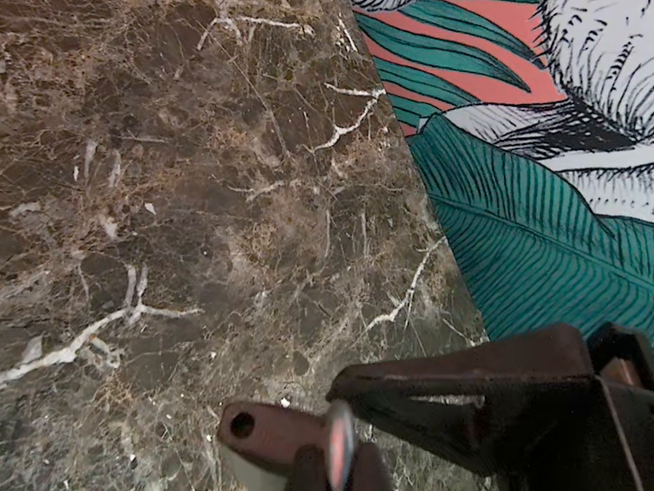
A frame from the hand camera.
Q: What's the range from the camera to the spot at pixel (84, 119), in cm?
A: I'd say 32.8 centimeters.
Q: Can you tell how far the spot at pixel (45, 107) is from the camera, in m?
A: It's about 0.311 meters away.
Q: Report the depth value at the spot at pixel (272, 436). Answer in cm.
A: I'd estimate 12.4 centimeters.
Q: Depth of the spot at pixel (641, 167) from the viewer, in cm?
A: 57.5 centimeters or so.
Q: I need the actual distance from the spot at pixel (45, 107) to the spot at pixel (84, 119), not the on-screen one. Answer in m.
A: Looks like 0.023 meters.
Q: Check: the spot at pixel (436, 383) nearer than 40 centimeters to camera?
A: yes
